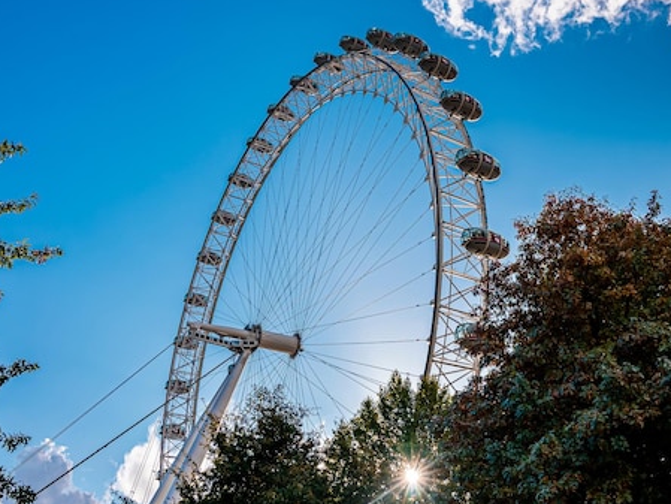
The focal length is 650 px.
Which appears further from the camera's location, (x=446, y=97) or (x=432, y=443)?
(x=446, y=97)

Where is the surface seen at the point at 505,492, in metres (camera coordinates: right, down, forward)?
(2.51, 3.54, 9.38)

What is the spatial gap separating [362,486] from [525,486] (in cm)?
875

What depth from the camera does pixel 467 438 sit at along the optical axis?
35.8 ft

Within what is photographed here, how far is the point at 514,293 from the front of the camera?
11575 millimetres

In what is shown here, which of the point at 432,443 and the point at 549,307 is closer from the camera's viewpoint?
the point at 549,307

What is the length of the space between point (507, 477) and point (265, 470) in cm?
913

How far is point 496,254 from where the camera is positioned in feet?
76.3

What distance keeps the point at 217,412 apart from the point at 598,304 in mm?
19421

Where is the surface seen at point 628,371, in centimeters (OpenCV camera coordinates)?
(398, 163, 854)

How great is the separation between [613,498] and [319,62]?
2950 cm

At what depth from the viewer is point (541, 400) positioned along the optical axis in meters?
9.34

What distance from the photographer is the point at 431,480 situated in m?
13.2

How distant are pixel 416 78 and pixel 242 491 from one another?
59.4 feet

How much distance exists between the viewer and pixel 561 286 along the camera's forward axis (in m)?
10.3

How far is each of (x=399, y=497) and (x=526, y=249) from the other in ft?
23.9

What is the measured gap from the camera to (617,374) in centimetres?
831

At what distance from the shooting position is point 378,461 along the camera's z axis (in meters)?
17.9

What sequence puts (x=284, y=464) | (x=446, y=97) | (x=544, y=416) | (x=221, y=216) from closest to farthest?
1. (x=544, y=416)
2. (x=284, y=464)
3. (x=446, y=97)
4. (x=221, y=216)

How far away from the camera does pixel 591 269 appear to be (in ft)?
34.2

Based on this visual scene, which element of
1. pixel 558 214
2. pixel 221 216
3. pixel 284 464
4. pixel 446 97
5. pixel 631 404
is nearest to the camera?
pixel 631 404

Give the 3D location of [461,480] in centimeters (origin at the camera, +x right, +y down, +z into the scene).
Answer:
(212, 386, 1082)

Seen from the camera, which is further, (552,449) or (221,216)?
(221,216)
